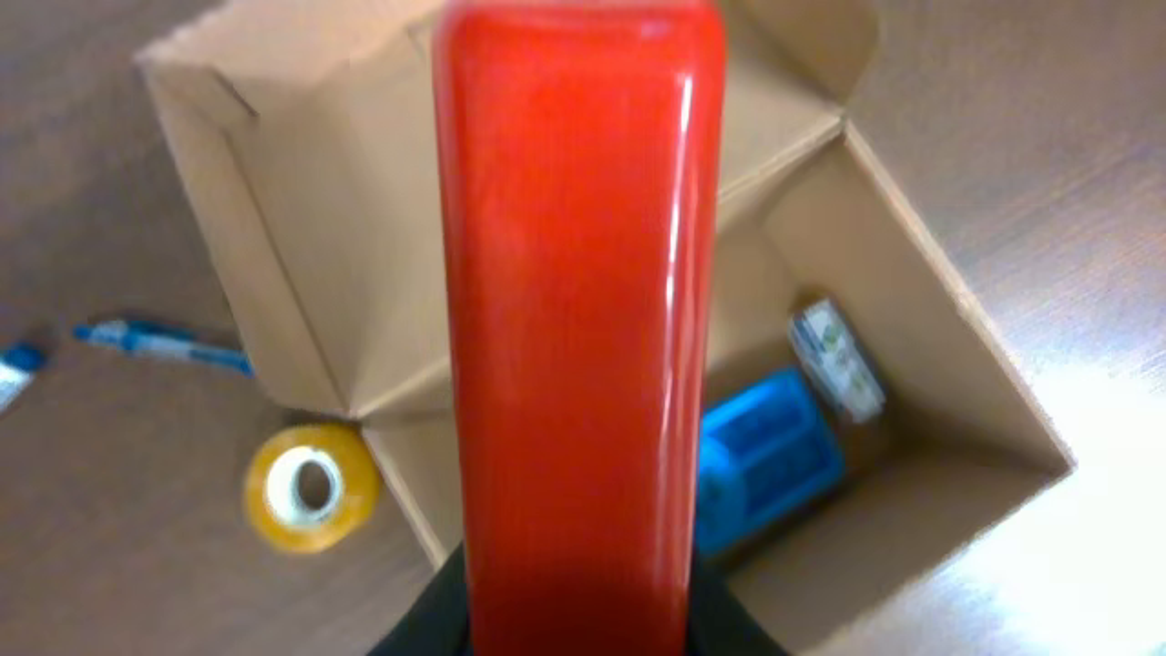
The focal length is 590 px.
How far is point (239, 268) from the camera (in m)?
0.18
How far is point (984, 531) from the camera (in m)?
0.19
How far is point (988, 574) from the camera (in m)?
0.28
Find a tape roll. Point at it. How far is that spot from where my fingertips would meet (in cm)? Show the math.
Where the fingertips would meet: at (577, 538), depth ≈ 9.5 cm
Tape roll: at (314, 476), depth ≈ 28.3 cm
Forward = object depth - fingertip depth = 28.3 - 9.5 = 18.8 cm
Right of the fingertips ≈ -12.8 cm
Down from the fingertips ≈ 3.7 cm
Distance = sqrt(forward^2 + right^2 + down^2) = sqrt(18.8^2 + (-12.8)^2 + 3.7^2) = 23.0 cm
